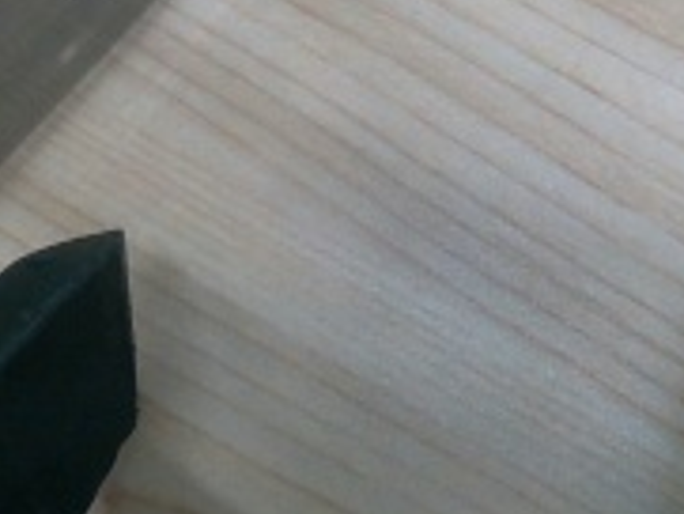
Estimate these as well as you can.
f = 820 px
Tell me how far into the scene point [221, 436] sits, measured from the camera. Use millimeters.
About 101 millimeters from the camera.
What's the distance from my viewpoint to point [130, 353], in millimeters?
Point [130, 353] sits about 98 millimeters away.
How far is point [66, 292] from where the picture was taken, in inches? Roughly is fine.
3 inches.
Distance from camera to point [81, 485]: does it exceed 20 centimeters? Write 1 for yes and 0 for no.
0
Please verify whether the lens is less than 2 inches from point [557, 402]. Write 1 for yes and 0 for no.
0
